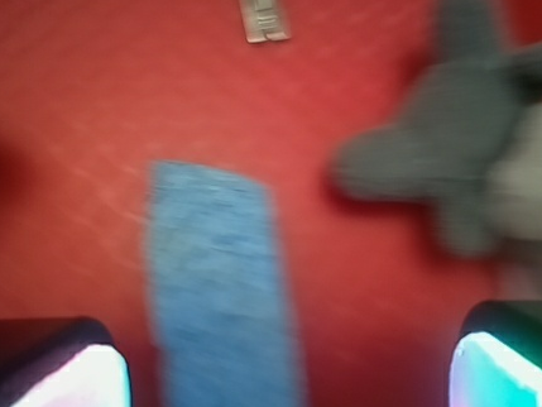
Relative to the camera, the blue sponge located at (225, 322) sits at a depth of 8.1 centimetres.
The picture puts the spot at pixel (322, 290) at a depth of 10.6 centimetres.
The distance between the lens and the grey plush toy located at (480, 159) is 9.4 centimetres.
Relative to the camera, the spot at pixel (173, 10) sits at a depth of 11.3 centimetres.
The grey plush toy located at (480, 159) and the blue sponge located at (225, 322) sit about 6.7 centimetres from each other.
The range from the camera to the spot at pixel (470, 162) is 9.5 centimetres.
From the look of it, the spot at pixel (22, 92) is 10.1 centimetres from the camera.
